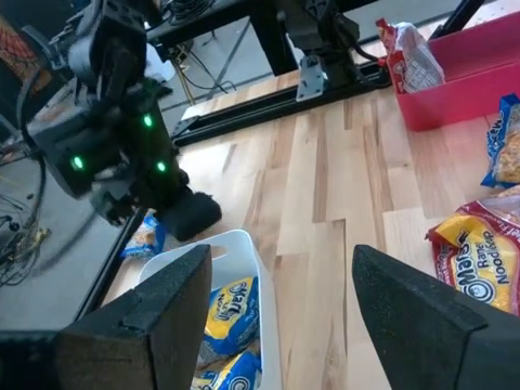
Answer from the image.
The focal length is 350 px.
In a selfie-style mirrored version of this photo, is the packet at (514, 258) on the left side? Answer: yes
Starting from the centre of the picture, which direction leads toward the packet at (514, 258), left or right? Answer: right
